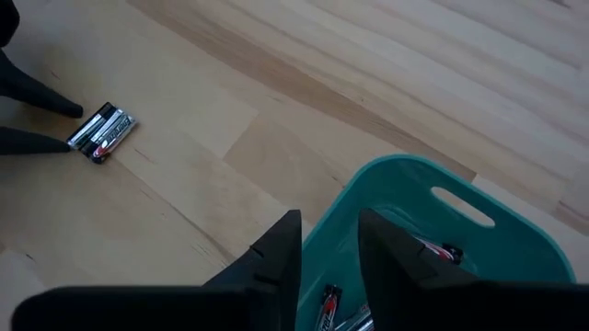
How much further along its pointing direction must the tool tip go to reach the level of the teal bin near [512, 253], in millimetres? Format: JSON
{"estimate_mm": 27}
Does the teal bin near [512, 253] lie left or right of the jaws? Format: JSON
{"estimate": "right"}
